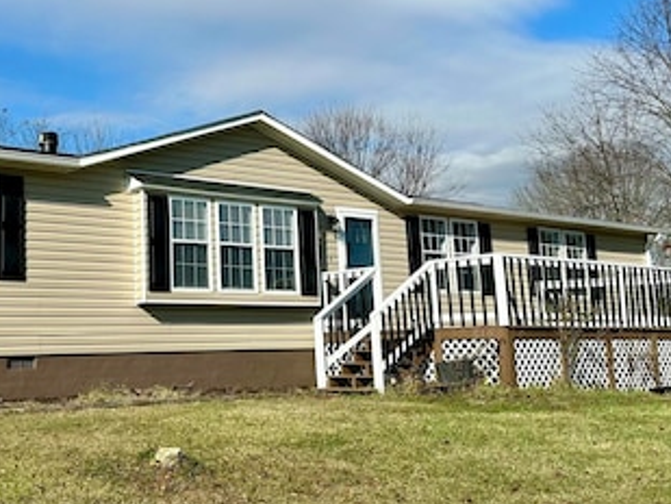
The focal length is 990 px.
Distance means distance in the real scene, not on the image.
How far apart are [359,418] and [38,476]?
426 cm

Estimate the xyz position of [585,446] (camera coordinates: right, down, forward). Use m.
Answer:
(2.18, 1.71, 9.19)

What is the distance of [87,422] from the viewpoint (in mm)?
9945

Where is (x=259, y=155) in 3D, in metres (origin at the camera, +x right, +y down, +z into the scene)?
(-1.26, -1.60, 16.26)

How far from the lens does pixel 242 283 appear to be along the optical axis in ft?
50.9

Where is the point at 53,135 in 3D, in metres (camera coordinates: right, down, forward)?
(-4.24, -1.74, 14.42)

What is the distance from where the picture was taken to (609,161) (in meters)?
34.1

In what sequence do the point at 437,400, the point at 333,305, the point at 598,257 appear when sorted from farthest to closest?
the point at 598,257 > the point at 333,305 > the point at 437,400

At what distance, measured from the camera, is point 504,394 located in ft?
43.5

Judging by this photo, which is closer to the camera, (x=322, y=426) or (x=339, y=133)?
(x=322, y=426)

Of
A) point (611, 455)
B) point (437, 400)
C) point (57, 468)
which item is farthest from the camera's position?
point (437, 400)

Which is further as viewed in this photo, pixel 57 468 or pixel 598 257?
pixel 598 257

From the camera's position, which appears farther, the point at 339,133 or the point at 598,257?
the point at 339,133

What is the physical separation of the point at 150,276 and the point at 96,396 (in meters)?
2.00

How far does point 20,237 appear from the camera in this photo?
12.8m

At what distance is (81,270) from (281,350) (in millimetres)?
3885

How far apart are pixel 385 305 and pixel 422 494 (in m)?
7.32

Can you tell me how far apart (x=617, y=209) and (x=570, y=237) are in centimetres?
1261

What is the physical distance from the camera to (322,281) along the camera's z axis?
16624 mm

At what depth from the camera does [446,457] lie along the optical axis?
27.5 feet

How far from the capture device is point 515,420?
10.7 m

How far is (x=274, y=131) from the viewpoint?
16.3m

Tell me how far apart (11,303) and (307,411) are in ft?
14.5
